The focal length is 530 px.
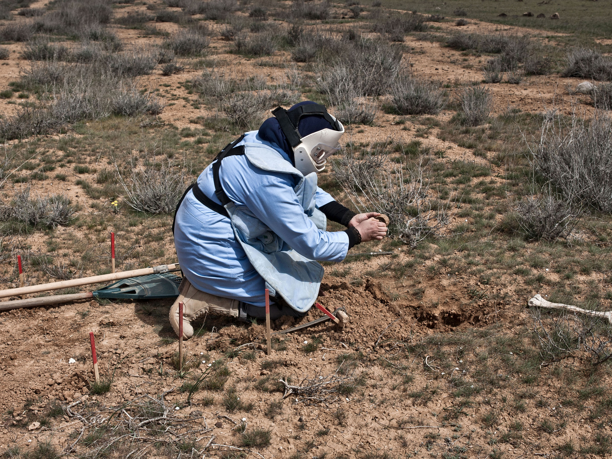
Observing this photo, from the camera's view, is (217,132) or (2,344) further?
(217,132)

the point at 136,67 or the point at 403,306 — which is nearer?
the point at 403,306

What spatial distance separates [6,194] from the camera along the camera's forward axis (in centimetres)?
562

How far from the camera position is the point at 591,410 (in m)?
2.84

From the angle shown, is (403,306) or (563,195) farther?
(563,195)

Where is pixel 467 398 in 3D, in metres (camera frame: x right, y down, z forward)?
(0.88, 0.93, 2.94)

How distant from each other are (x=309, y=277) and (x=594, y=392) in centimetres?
176

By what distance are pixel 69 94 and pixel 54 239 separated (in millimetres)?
4317

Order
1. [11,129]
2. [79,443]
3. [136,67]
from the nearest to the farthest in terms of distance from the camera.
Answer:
[79,443], [11,129], [136,67]

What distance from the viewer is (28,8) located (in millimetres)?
19549

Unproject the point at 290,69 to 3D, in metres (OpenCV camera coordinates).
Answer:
(-0.33, -3.38, 11.26)

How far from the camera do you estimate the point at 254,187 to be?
303 centimetres

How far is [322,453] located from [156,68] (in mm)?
10103

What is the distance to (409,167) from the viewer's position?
6332mm

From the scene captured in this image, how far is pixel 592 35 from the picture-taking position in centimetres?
1649

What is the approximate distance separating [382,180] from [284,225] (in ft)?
10.5

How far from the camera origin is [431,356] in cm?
327

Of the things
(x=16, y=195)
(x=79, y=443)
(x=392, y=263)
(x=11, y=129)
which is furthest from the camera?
(x=11, y=129)

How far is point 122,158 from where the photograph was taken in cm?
659

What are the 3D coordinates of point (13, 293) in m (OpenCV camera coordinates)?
(-1.95, 0.43, 3.51)

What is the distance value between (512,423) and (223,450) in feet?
4.85

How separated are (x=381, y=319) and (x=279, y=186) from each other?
1252 mm

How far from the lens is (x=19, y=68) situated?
10350 mm
